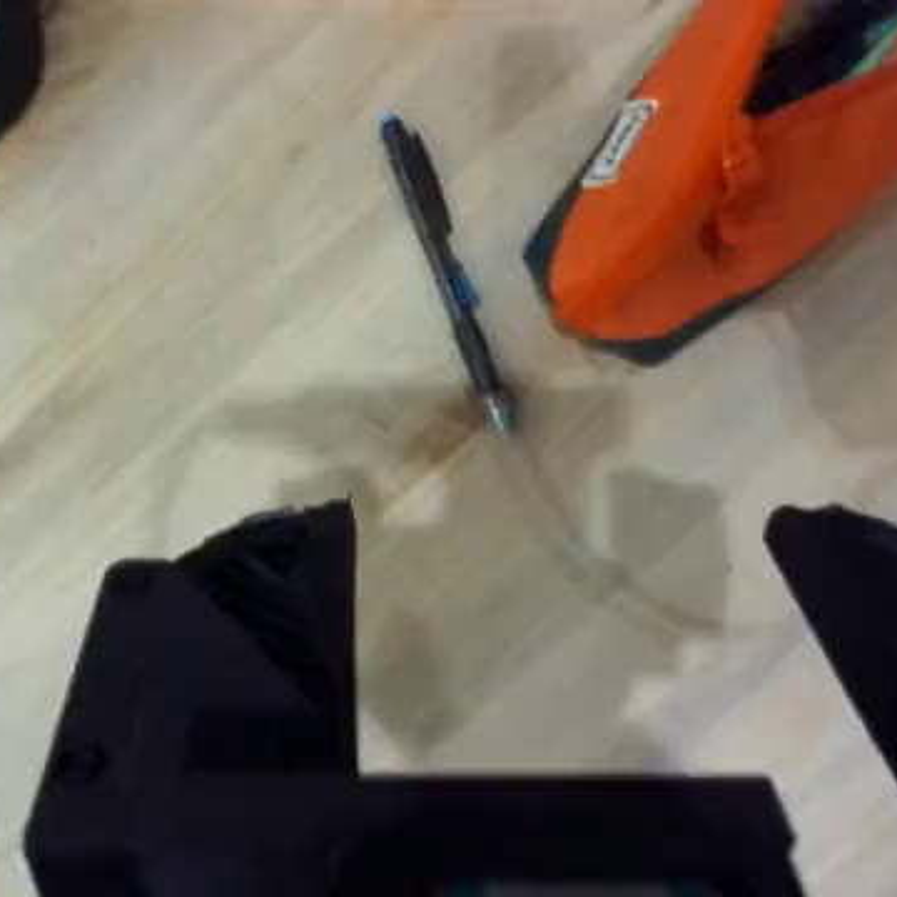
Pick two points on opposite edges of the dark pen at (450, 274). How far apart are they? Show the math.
Actual span ≈ 14.7 cm
Opposite edges: (394, 116), (508, 435)
Span in pixels = √((508 - 394)² + (435 - 116)²) = 339 px
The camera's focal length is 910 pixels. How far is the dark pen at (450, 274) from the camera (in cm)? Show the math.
Distance = focal length × actual span / span in pixels = 910 × 14.7 / 339 = 39.5 cm
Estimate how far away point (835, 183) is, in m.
0.324
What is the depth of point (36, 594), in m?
0.406
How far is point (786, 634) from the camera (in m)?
0.385
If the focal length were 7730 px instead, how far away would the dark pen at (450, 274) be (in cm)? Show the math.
Distance = focal length × actual span / span in pixels = 7730 × 14.7 / 339 = 335.2 cm
